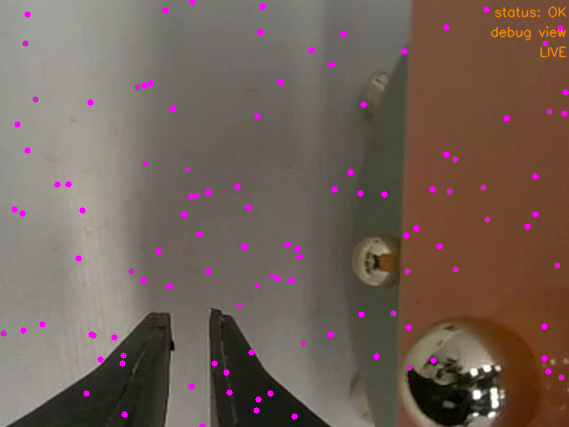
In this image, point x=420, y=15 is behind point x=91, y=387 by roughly 47mm.
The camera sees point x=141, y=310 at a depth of 297mm.
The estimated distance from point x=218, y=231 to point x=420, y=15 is 186mm.
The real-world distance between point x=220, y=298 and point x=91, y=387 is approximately 218mm.
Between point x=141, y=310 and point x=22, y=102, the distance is 106mm.
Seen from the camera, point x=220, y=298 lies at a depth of 312mm.
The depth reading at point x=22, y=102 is 273mm.
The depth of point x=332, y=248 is 335mm.
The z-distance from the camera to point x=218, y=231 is 310mm.
